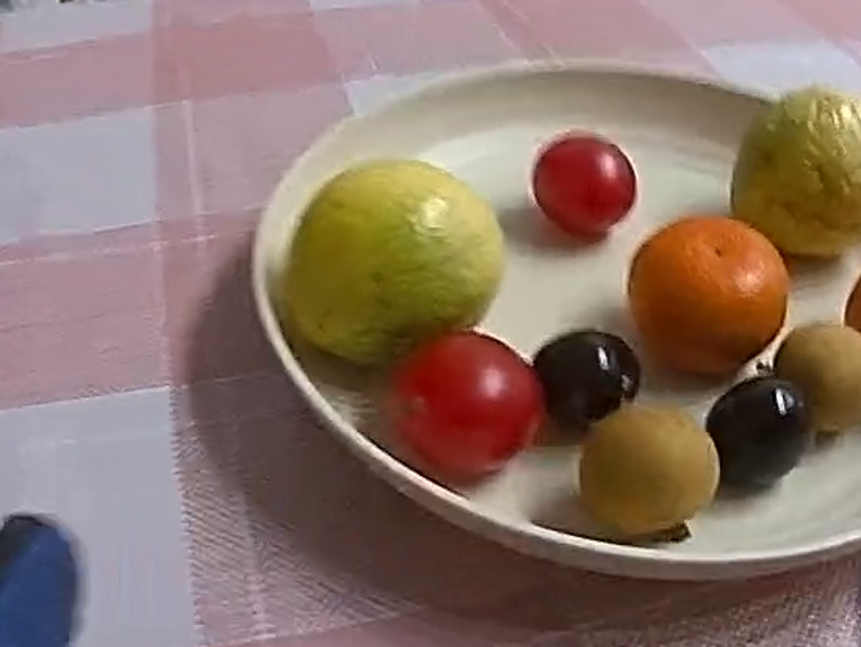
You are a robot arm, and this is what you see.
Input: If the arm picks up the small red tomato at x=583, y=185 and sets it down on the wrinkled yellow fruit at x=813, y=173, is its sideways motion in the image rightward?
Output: yes
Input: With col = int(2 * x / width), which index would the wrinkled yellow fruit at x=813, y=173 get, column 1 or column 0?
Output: column 1
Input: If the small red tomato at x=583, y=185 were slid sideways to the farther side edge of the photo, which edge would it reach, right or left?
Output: left
